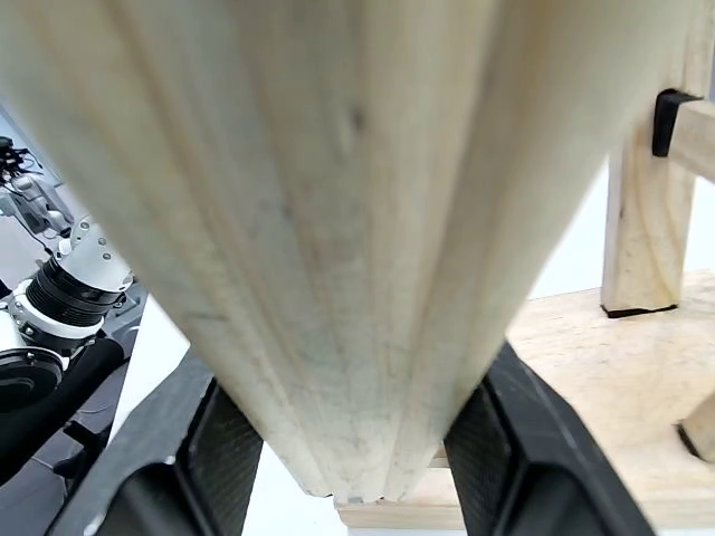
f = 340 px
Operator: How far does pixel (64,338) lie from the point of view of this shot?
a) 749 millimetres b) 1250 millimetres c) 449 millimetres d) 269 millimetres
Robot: d) 269 millimetres
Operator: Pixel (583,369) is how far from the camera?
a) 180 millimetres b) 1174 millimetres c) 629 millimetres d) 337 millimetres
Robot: a) 180 millimetres
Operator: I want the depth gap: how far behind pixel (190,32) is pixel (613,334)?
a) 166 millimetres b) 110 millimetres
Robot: a) 166 millimetres
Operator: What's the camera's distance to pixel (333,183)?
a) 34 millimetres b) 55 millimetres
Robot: a) 34 millimetres
